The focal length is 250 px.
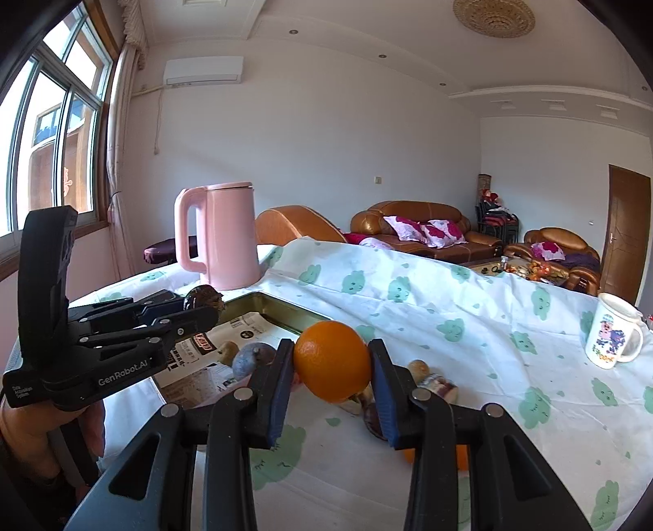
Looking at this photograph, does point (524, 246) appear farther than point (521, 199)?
No

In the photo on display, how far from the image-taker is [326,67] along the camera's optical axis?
212.7cm

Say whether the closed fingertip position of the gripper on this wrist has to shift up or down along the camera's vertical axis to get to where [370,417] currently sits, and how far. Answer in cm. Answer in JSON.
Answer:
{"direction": "down", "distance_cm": 7.4}

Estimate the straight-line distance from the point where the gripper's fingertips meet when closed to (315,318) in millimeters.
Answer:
178

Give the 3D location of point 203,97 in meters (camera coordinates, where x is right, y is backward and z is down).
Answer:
(-1.219, -1.712, -1.779)

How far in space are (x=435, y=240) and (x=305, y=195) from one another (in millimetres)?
1510

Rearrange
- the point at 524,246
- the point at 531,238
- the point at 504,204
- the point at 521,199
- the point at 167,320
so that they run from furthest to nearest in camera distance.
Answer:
the point at 504,204 → the point at 521,199 → the point at 531,238 → the point at 524,246 → the point at 167,320

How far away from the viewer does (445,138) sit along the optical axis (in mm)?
3207

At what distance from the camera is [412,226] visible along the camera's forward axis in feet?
8.336

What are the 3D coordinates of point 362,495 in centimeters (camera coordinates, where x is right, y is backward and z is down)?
(2.3, -12.8, 15.1)

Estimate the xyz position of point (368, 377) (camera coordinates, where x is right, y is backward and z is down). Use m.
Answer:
(0.017, -0.104, 0.042)

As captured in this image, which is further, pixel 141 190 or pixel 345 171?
pixel 345 171

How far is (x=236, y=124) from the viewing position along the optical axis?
1978 millimetres

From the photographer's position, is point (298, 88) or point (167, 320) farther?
point (298, 88)

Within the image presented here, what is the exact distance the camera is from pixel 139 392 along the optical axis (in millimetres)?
196

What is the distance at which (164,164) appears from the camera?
176.9 centimetres

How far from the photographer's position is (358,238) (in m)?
1.776

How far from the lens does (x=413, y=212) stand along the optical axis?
2.932 metres

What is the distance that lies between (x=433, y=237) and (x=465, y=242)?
0.681m

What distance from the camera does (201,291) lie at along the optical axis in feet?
0.612

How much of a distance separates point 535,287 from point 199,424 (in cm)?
51.3

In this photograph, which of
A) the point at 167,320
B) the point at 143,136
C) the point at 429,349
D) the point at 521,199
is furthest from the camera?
the point at 521,199

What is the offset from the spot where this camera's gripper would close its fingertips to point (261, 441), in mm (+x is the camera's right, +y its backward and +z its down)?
(-22, 66, 13)

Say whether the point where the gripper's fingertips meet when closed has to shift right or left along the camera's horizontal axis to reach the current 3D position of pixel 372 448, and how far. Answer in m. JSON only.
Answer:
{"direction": "right", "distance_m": 0.034}

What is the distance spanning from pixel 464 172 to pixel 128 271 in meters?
4.814

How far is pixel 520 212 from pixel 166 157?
5.011m

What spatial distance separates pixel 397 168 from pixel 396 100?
1.007 metres
